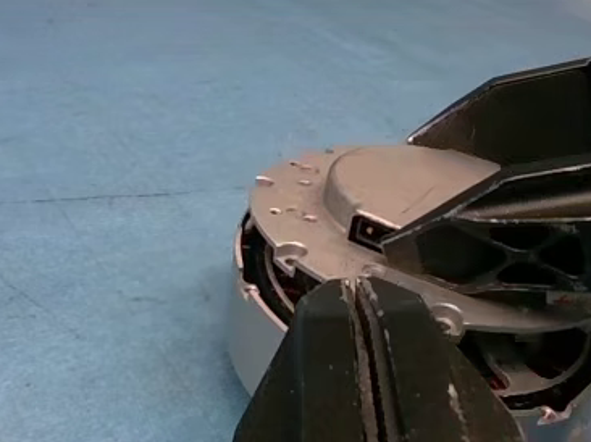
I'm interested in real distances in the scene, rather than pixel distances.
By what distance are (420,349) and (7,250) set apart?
0.141 m

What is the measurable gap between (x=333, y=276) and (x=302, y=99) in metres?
0.207

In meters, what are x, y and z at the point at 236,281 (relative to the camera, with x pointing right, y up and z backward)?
(-0.012, -0.013, -0.134)

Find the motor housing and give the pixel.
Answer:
[262, 346]

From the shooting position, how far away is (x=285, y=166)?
6.44 inches

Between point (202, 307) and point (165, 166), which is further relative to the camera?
point (165, 166)

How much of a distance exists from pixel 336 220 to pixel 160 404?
0.058 meters

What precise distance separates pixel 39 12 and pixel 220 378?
0.906ft

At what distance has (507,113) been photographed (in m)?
0.161

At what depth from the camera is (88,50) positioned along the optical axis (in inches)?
12.36

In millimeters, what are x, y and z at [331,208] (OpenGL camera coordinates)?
(8, 3, -144)

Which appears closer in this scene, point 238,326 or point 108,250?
point 238,326

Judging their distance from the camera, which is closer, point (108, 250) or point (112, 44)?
point (108, 250)

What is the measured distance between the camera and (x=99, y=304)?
16.8 centimetres

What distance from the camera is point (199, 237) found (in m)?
0.202

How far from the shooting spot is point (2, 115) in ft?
0.797

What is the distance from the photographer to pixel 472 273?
0.382 ft

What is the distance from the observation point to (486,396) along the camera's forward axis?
70mm
